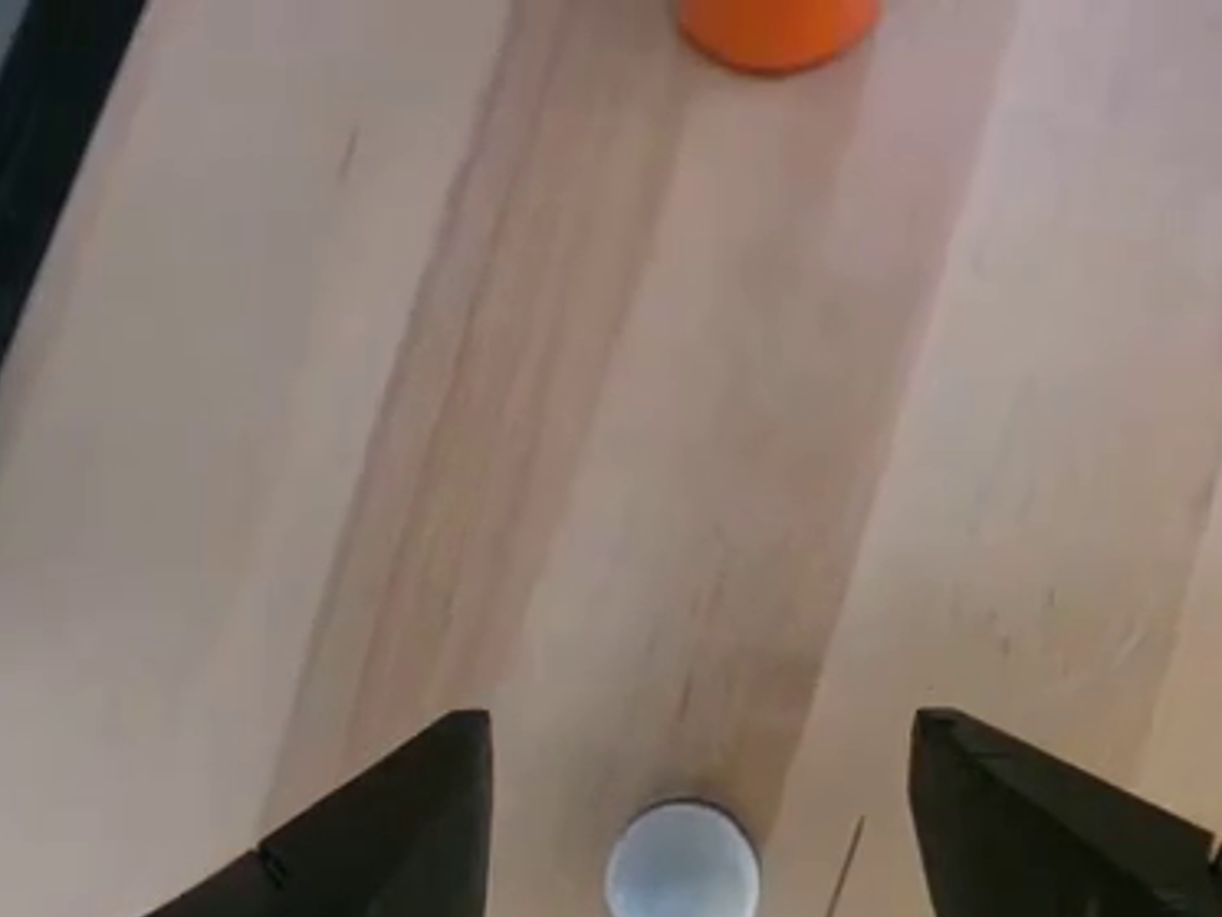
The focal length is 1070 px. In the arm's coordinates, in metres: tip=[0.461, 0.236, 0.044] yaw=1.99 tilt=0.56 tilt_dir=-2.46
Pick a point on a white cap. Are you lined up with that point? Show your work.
White cap: at (681, 885)
Where the gripper would land: (746, 774)
Offset right in the picture ≈ -0.006 m
Offset up in the picture ≈ -0.013 m
Picture right, in the arm's axes = (cos(yaw), sin(yaw)) = (cos(1.99), sin(1.99)) = (-0.407, 0.913)
Picture up, in the arm's axes = (-sin(yaw), cos(yaw)) = (-0.913, -0.407)
Move = offset right × picture right + offset up × picture up = -0.006 × (-0.407, 0.913) + (-0.013) × (-0.913, -0.407) = (0.014, 0.000) m
New position = tip + move = (0.461, 0.236) + (0.014, 0.000) = (0.475, 0.236) m
Length of the move = √(0.014² + 0.000²) = 0.014 m
Lined up (within 0.02 m)? 0.014 < 0.02, so yes
